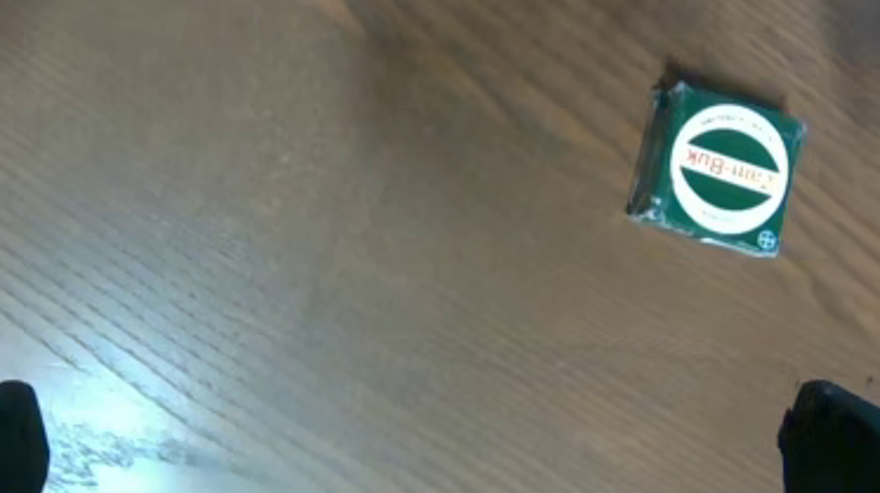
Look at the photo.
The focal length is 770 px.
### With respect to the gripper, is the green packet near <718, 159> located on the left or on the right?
Right

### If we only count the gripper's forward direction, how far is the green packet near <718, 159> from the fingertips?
227mm

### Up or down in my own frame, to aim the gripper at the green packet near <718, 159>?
Down

